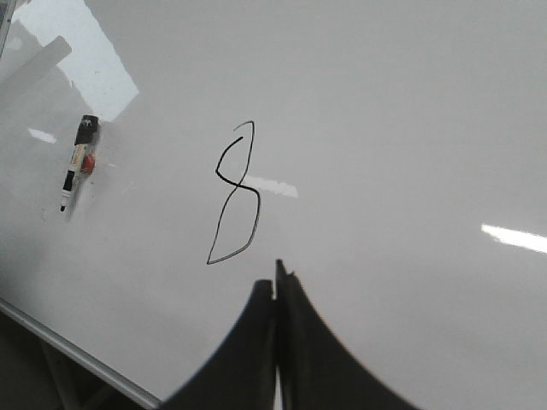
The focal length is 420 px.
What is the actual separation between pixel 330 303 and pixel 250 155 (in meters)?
0.18

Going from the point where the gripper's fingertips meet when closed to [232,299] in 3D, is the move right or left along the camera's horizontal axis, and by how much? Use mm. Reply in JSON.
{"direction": "left", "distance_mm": 45}

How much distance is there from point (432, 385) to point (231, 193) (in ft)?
0.89

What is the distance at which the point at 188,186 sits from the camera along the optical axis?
0.51m

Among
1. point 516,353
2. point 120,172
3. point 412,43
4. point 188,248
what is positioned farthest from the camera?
point 120,172

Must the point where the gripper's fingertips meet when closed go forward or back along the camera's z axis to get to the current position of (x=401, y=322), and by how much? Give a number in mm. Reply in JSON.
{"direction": "forward", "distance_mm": 248}

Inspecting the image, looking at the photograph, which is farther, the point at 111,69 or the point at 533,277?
the point at 111,69

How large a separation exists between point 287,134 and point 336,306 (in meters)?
0.19

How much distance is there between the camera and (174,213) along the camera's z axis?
51.4 cm

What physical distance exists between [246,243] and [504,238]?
0.804 ft

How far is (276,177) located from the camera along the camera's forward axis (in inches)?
17.96

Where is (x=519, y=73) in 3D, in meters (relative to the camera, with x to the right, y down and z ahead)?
(0.210, -0.103, 0.359)

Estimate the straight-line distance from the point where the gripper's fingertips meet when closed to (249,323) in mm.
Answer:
30

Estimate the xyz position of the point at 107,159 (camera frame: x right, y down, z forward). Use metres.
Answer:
(-0.225, -0.049, 0.582)

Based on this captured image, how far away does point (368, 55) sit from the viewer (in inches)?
17.01

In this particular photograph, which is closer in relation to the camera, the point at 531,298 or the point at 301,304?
the point at 301,304

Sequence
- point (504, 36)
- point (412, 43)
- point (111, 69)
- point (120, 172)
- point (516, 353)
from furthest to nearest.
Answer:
point (111, 69) > point (120, 172) > point (412, 43) > point (504, 36) > point (516, 353)

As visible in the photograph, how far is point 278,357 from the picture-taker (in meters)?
0.10

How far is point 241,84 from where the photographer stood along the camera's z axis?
1.644ft

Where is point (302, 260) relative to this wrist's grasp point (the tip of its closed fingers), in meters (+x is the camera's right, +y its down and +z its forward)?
(0.029, 0.033, 0.305)

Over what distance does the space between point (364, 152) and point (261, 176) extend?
117 mm

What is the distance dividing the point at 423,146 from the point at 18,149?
0.63 m

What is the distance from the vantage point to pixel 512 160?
347mm

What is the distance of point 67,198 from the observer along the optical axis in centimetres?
59.7

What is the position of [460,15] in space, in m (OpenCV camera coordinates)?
(0.176, -0.167, 0.395)

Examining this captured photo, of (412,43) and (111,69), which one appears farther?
(111,69)

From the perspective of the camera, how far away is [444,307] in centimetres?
35.0
